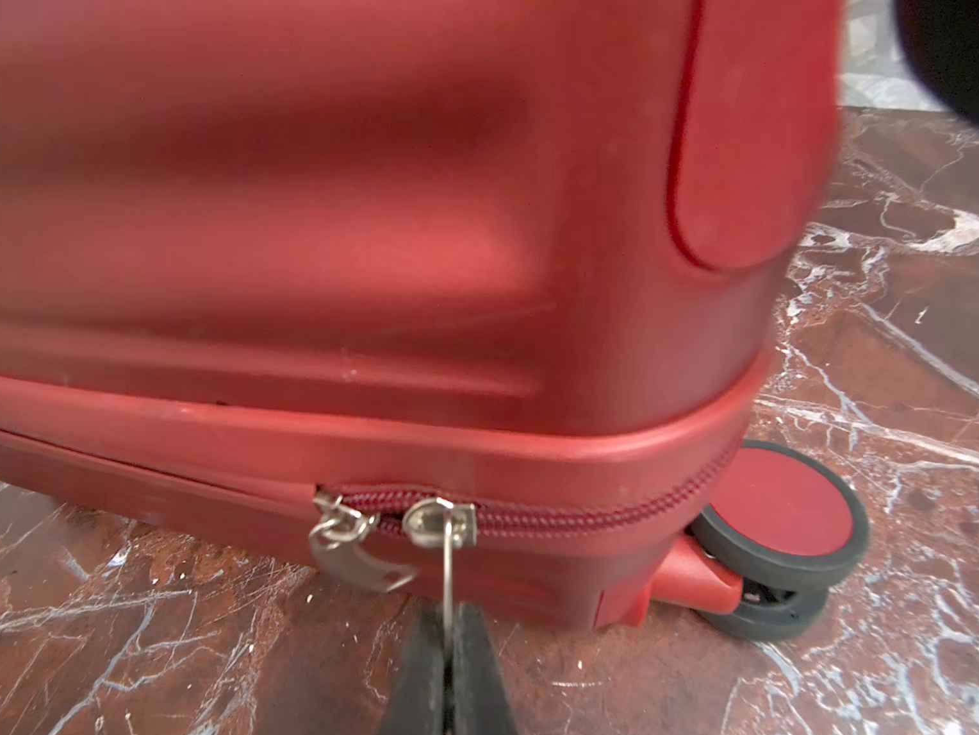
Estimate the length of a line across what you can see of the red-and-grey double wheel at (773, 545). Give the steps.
True size ≈ 7.0 cm
Edge pixels: (719, 629), (825, 466)
Size in the image = √((825 - 719)² + (629 - 466)²) = 194 px
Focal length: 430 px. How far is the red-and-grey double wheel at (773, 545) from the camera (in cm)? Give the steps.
Distance from the camera = focal length × true size / size in the image = 430 × 7.0 / 194 = 15.5 cm
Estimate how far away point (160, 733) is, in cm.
18.3
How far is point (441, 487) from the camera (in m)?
0.10
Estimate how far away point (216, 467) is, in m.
0.12
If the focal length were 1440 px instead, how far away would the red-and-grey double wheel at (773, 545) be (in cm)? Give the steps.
Distance from the camera = focal length × true size / size in the image = 1440 × 7.0 / 194 = 52.0 cm
